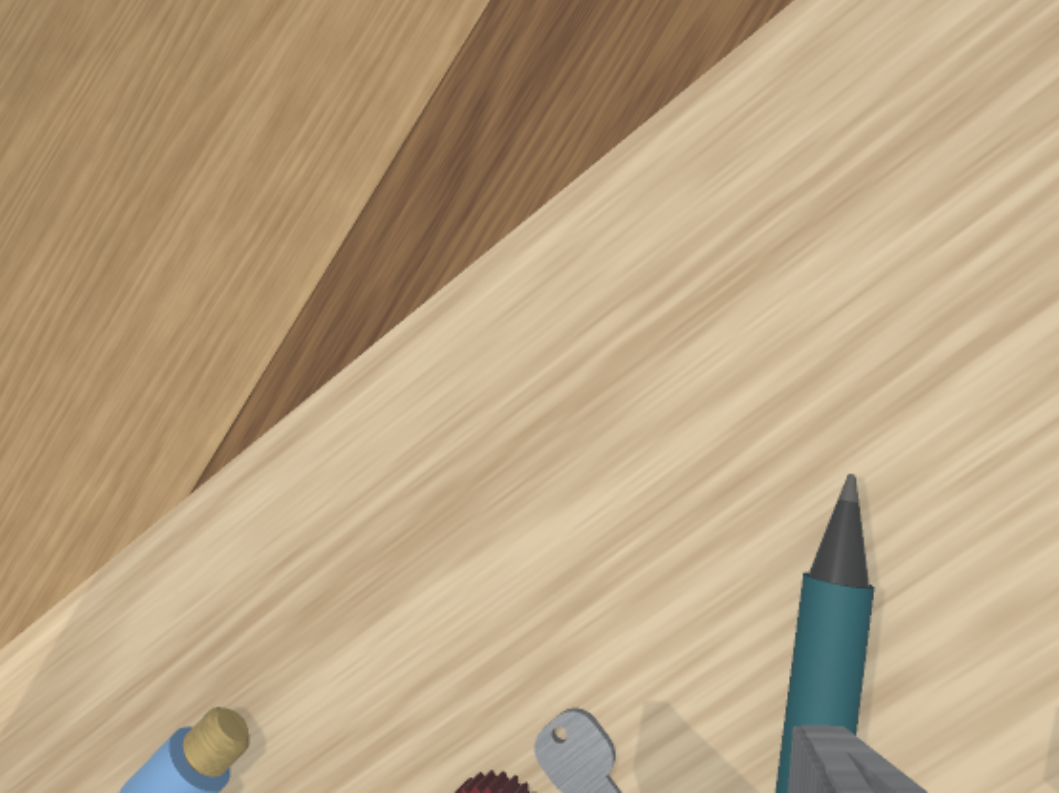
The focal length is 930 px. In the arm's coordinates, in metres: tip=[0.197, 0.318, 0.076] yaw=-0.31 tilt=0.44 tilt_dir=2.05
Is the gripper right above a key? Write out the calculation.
Key: pixel (578, 753)
Spot straight below the gripper: (652, 573)
Error right in the picture ≈ -0.018 m
Error up in the picture ≈ -0.045 m
Picture right, in the arm's axes = (cos(yaw), sin(yaw)) = (cos(-0.31), sin(-0.31)) = (0.952, -0.305)
Picture up, in the arm's axes = (-sin(yaw), cos(yaw)) = (0.305, 0.952)
Move = error right × picture right + error up × picture up = -0.018 × (0.952, -0.305) + (-0.045) × (0.305, 0.952) = (-0.031, -0.037) m
Goal = tip + move = (0.197, 0.318) + (-0.031, -0.037) = (0.166, 0.281) m
Length of the move = √((-0.031)² + (-0.037)²) = 0.048 m
Lined up (within 0.02 m)? 0.048 ≥ 0.02, so no
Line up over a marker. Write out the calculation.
Marker: pixel (830, 631)
Spot straight below the gripper: (652, 573)
Error right in the picture ≈ 0.042 m
Error up in the picture ≈ -0.009 m
Picture right, in the arm's axes = (cos(yaw), sin(yaw)) = (cos(-0.31), sin(-0.31)) = (0.952, -0.305)
Picture up, in the arm's axes = (-sin(yaw), cos(yaw)) = (0.305, 0.952)
Move = error right × picture right + error up × picture up = 0.042 × (0.952, -0.305) + (-0.009) × (0.305, 0.952) = (0.037, -0.021) m
Goal = tip + move = (0.197, 0.318) + (0.037, -0.021) = (0.234, 0.297) m
Length of the move = √(0.037² + (-0.021)²) = 0.043 m
Lined up already (within 0.02 m)? 0.043 ≥ 0.02, so no
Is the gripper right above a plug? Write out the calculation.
Plug: pixel (194, 757)
Spot straight below the gripper: (652, 573)
Error right in the picture ≈ -0.121 m
Error up in the picture ≈ -0.052 m
Picture right, in the arm's axes = (cos(yaw), sin(yaw)) = (cos(-0.31), sin(-0.31)) = (0.952, -0.305)
Picture up, in the arm's axes = (-sin(yaw), cos(yaw)) = (0.305, 0.952)
Move = error right × picture right + error up × picture up = -0.121 × (0.952, -0.305) + (-0.052) × (0.305, 0.952) = (-0.131, -0.013) m
Goal = tip + move = (0.197, 0.318) + (-0.131, -0.013) = (0.066, 0.305) m
Length of the move = √((-0.131)² + (-0.013)²) = 0.132 m
Lined up (within 0.02 m)? 0.132 ≥ 0.02, so no
